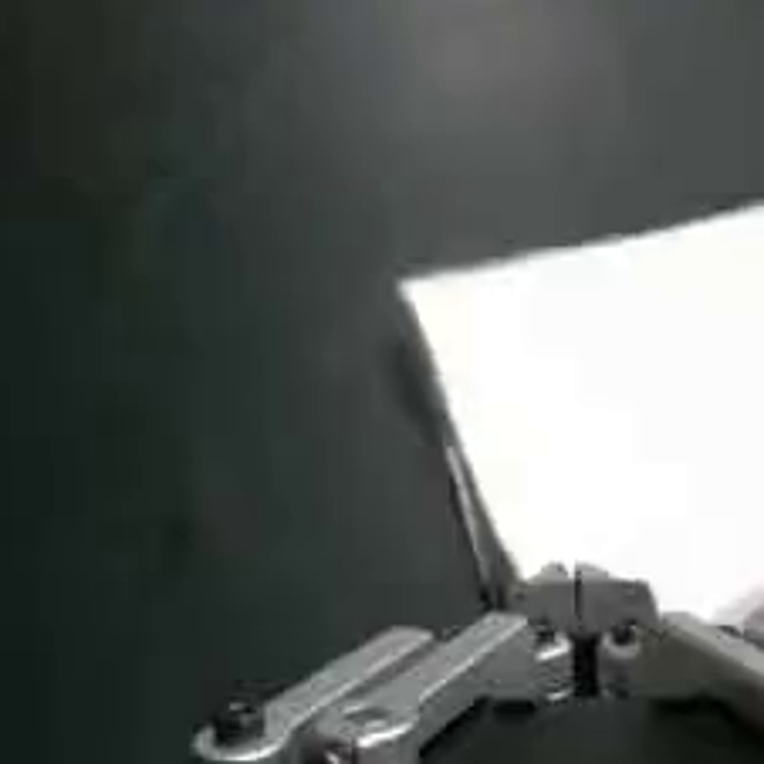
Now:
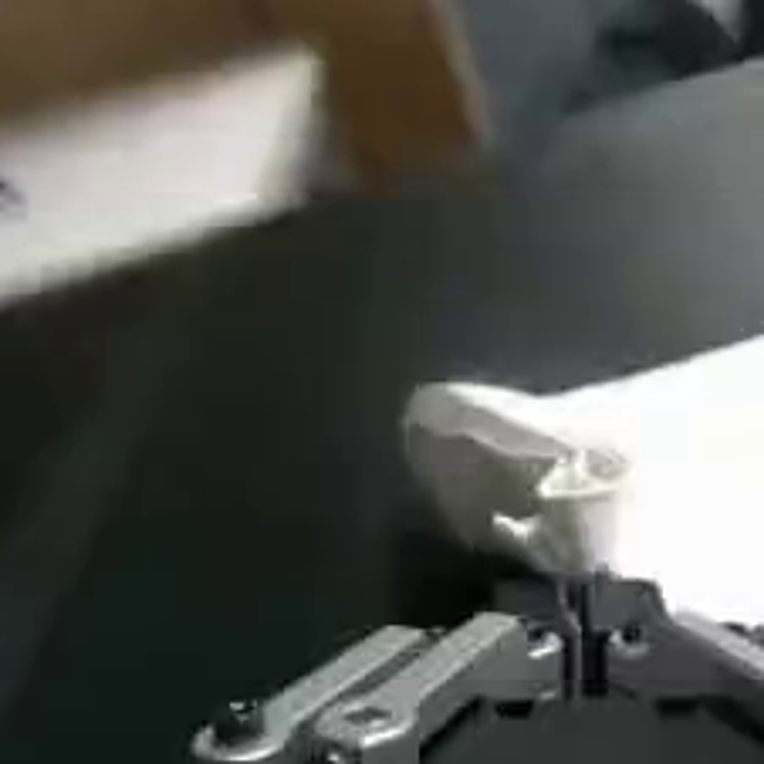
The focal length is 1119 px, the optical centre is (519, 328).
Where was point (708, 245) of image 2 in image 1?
[331, 62]
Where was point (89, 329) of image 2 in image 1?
out of view
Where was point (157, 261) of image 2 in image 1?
out of view
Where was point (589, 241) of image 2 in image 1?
[215, 38]
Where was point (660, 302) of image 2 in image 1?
[277, 122]
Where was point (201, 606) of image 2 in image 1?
out of view
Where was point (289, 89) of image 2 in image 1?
out of view
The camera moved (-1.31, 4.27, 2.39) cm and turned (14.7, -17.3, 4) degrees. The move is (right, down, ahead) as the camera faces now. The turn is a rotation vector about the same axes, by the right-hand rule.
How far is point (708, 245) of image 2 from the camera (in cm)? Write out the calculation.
Match in image 1: (331, 62)
Lens distortion: small
Without the rotation = (331, 62) rotated by (-14.7, 17.3, -4) degrees = (666, 358)
Parallax in y = 358 − 245 = 113 px
Pixels from centre = 358 − 328 = 30 px
Depth = (focal length × move down − pixels from centre × move ahead) ÷ parallax = (1119 × 4.27 − 30 × 2.39) ÷ 113 = (4778.13 − 71.7) ÷ 113 = 4706.43 ÷ 113 = 41.6 cm
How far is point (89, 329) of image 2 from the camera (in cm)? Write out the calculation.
Match in image 1: out of view, so can't triangulate
Depth ≈ 53.3 cm
